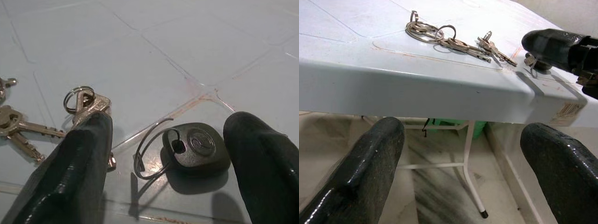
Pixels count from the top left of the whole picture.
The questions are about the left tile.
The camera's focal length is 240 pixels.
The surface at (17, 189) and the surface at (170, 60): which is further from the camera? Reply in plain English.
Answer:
The surface at (170, 60) is the more distant one.
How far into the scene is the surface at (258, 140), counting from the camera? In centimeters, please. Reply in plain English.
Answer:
7.6 centimetres from the camera.
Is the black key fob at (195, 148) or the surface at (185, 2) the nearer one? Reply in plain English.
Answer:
It's the black key fob at (195, 148).
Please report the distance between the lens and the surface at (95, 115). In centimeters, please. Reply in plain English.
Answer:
It's roughly 10.4 centimetres from the lens.
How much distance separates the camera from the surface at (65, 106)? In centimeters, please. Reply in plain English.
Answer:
Its depth is about 14.1 centimetres.
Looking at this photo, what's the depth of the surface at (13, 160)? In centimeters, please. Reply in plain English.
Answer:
About 11.6 centimetres from the camera.
